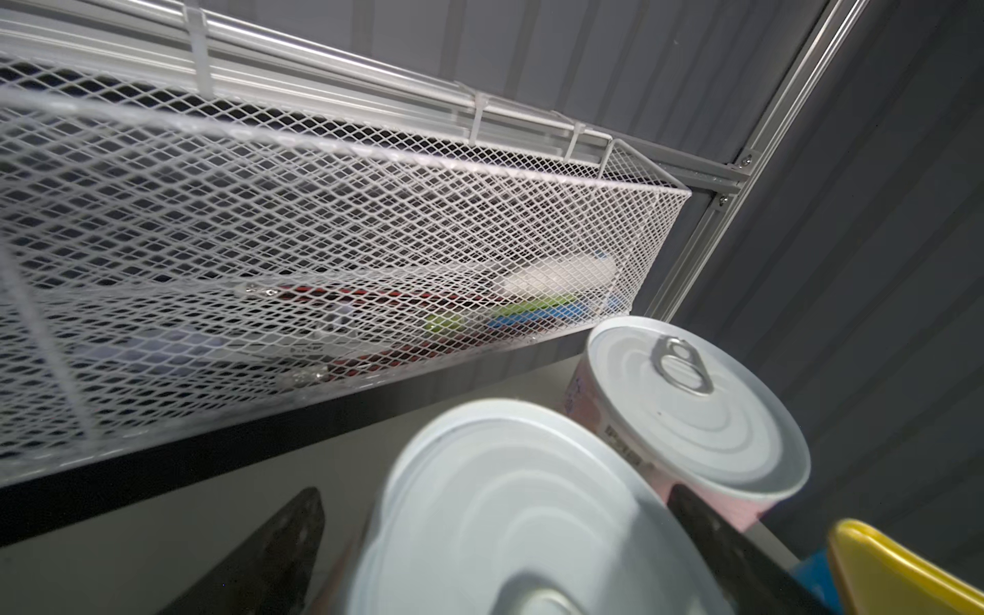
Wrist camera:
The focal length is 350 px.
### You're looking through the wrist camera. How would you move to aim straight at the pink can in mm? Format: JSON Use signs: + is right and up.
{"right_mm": 70, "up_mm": 5}

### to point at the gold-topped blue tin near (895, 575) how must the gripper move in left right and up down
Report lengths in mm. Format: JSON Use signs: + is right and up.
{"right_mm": 119, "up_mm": -24}

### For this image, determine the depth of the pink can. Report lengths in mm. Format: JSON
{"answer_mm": 120}

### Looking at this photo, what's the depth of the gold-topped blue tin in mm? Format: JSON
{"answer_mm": 102}

